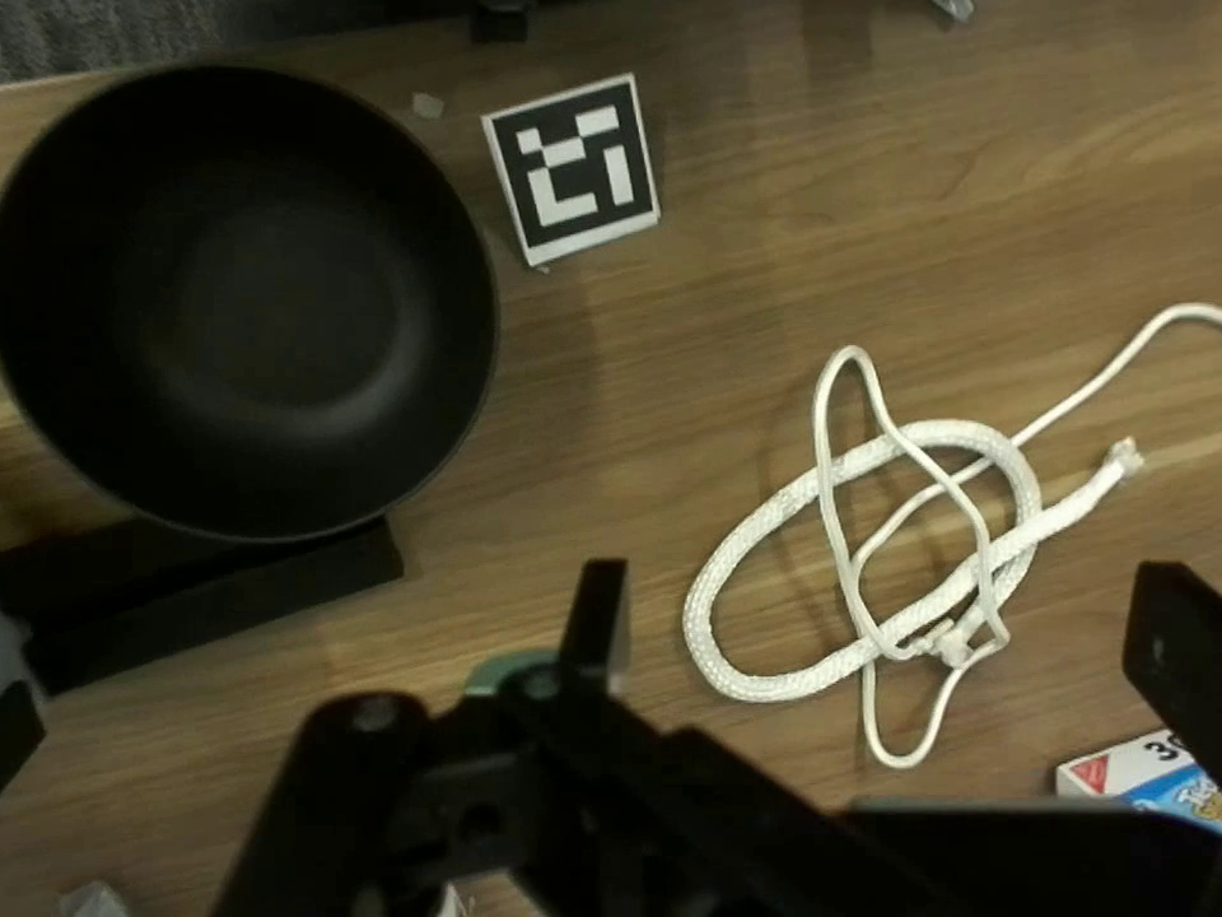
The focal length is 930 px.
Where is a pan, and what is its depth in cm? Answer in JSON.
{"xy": [241, 313], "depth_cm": 40.1}
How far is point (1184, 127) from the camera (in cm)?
49.5
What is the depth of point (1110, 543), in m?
0.541
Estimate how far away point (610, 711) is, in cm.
11.0
